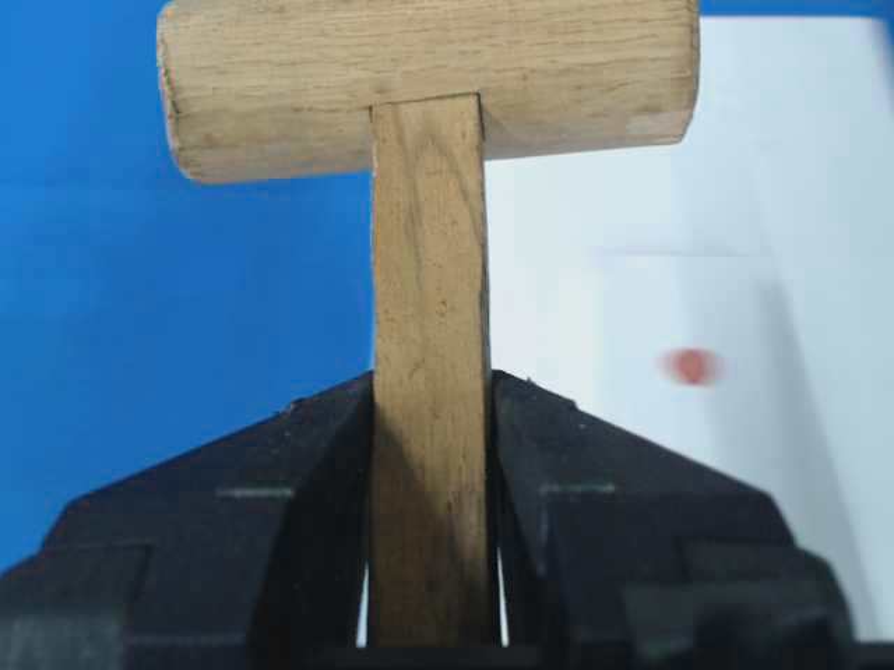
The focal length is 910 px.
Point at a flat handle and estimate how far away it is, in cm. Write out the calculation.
Location: (429, 351)
Edge pixels: (374, 372), (487, 369)
Apparent span = sqrt((487 - 374)**2 + (372 - 369)**2) = 113 px
True span ~ 1.7 cm
Depth = focal length * true span / apparent span = 910 * 1.7 / 113 = 13.7 cm
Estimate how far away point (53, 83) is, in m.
0.431
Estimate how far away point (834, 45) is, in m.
0.415
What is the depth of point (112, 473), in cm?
32.3
